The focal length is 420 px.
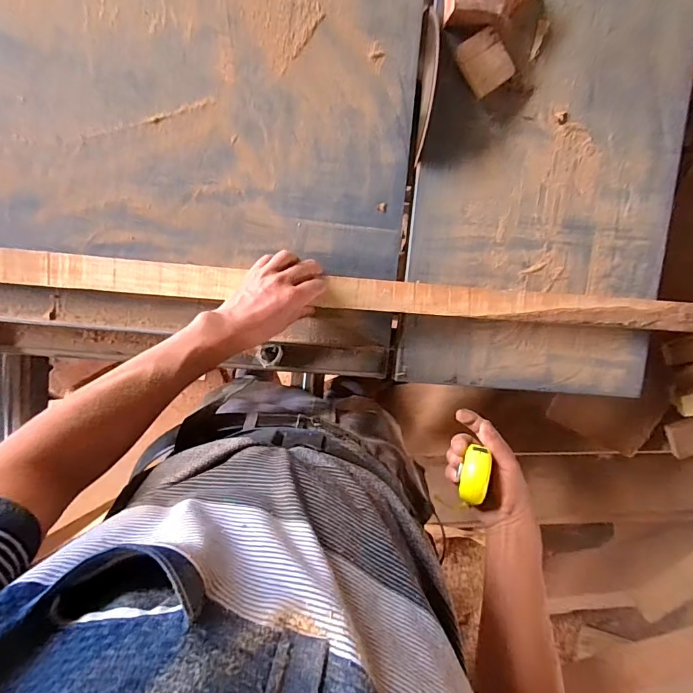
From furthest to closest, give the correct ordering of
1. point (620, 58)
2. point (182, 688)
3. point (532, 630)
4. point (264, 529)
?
point (620, 58) > point (532, 630) > point (264, 529) > point (182, 688)

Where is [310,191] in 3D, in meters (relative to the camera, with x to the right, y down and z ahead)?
(-0.049, -0.212, 0.572)

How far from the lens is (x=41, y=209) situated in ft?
1.703

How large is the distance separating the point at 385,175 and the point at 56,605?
55.6cm

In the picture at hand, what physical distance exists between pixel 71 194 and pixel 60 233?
0.167 ft

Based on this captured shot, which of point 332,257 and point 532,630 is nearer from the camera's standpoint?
point 532,630

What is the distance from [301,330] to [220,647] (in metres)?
0.422

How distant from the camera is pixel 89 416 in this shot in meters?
0.352

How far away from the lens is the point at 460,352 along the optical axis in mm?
622

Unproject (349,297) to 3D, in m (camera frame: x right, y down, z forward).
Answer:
(0.004, -0.066, 0.567)

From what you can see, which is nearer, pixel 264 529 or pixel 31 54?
pixel 264 529

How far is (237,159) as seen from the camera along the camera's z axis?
55.6 cm

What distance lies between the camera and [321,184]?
57.4 cm

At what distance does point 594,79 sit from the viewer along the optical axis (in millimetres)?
609

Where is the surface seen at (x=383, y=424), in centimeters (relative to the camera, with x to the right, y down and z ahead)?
(5.6, 11.7, 62.8)

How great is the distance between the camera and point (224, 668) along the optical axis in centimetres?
19.5

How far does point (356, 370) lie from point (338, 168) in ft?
0.924

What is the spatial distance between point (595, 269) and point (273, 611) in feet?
2.109

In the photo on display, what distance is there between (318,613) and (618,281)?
0.644m

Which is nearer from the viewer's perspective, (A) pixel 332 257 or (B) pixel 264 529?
(B) pixel 264 529

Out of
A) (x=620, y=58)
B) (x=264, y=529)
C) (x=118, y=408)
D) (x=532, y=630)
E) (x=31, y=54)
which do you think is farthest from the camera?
(x=620, y=58)

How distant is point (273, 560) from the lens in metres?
0.258

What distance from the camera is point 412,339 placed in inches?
24.00
